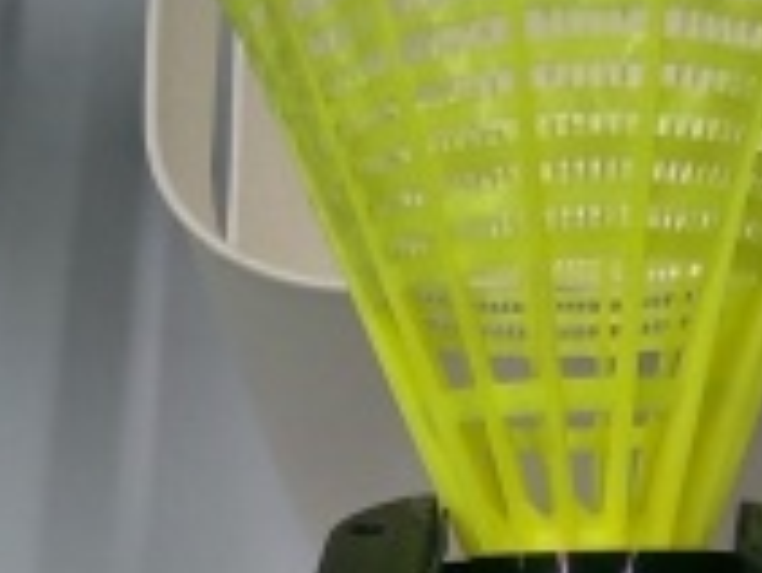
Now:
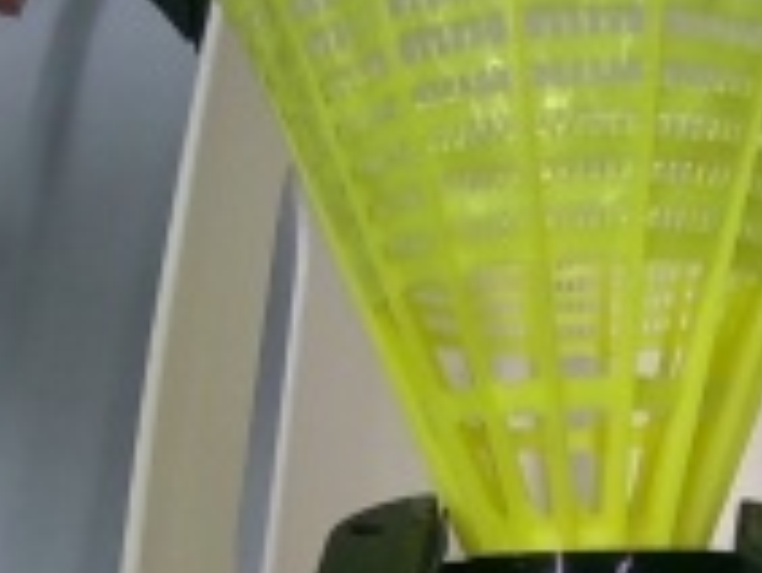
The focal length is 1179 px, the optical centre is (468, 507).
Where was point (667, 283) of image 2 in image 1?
moved
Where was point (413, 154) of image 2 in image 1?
moved
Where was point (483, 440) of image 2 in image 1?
moved
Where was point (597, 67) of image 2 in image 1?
moved
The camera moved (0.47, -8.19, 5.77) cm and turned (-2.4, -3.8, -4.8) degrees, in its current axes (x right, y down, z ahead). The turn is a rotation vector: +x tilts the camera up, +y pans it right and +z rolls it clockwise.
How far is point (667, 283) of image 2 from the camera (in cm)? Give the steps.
Same point in image 1: it moved, so can't triangulate
Estimated depth ≈ 8.5 cm
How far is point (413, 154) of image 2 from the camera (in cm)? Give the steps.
Same point in image 1: it moved, so can't triangulate
Estimated depth ≈ 8.3 cm
